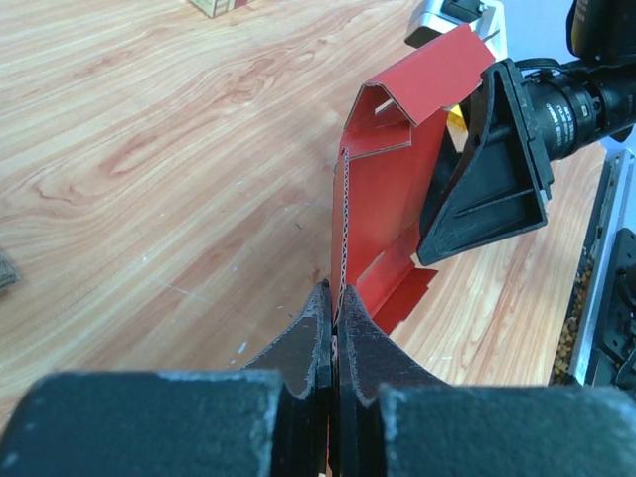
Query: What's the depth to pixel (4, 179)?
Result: 27.0 cm
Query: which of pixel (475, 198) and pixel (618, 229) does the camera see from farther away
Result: pixel (618, 229)
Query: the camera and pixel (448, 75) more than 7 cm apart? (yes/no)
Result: yes
